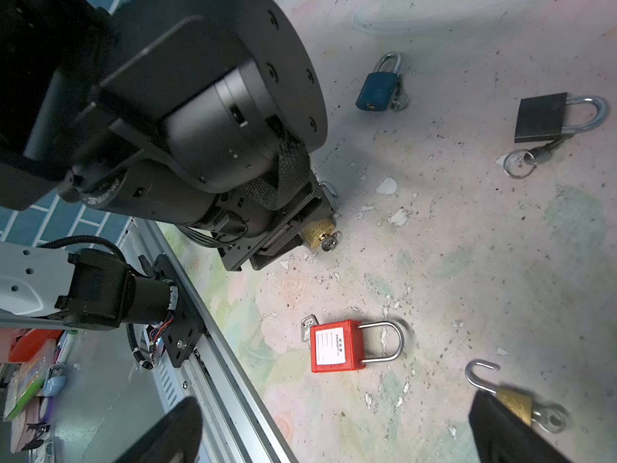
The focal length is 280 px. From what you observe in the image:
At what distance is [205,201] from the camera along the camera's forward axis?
6.57 inches

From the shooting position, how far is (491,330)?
18.4 centimetres

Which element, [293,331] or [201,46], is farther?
[293,331]

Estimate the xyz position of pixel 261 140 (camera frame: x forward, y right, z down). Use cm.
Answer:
(10.9, -1.7, -3.2)

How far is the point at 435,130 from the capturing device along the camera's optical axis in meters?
0.259

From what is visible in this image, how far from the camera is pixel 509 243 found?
0.193 m

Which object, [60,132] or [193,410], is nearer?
[193,410]

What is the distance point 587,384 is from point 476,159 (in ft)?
0.537

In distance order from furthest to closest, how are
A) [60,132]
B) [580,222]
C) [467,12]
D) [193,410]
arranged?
1. [467,12]
2. [580,222]
3. [60,132]
4. [193,410]

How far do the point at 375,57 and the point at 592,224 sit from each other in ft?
0.900

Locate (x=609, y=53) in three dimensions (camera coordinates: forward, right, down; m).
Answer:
(0.190, 0.217, -0.121)

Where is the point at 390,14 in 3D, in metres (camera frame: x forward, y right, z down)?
(0.344, 0.101, -0.243)

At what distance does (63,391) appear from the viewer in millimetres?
638

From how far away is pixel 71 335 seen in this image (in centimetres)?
67.8

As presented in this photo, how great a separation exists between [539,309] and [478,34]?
240mm

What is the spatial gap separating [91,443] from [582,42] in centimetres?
80.6

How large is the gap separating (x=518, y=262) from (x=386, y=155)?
152mm

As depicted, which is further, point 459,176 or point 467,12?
point 467,12

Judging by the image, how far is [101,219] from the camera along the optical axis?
0.643m

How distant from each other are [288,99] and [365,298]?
0.622 ft

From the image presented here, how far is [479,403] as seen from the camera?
8.1cm

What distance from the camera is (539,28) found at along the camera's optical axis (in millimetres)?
227

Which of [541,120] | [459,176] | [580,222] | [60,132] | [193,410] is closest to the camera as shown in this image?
[193,410]
